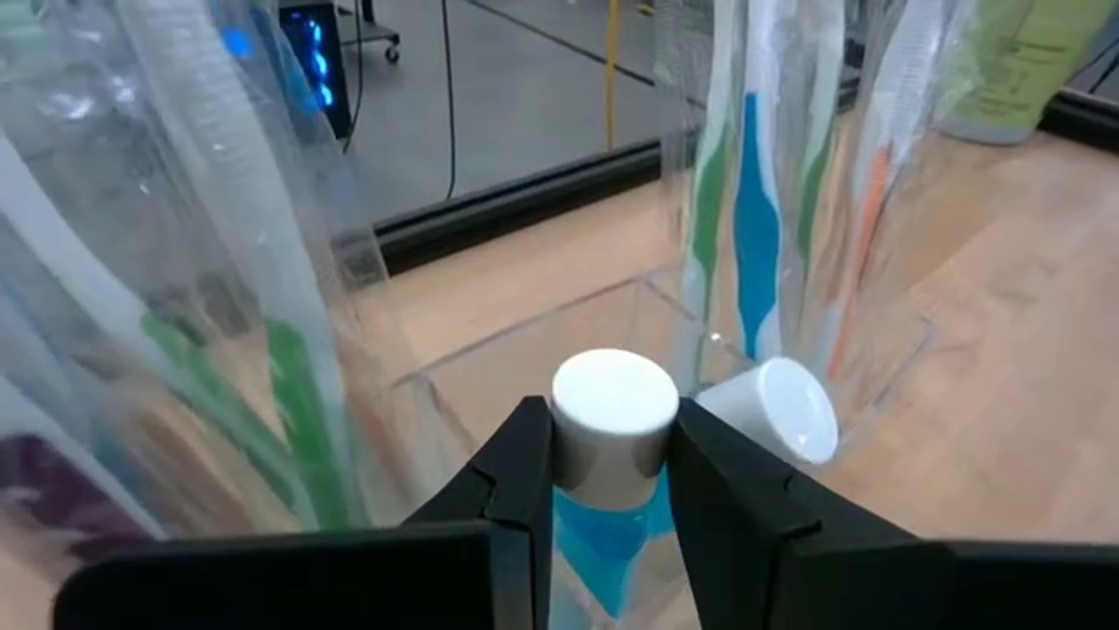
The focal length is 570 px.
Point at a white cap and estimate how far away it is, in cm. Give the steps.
Position in the image: (616, 396)
Endpoints: (614, 350), (614, 510)
Apparent size = 510 − 350 = 160 px
True size ≈ 2.8 cm
Distance from the camera = focal length × true size / apparent size = 570 × 2.8 / 160 = 10.0 cm
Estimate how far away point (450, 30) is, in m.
3.364
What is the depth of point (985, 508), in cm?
20.1
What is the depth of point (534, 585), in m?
0.066
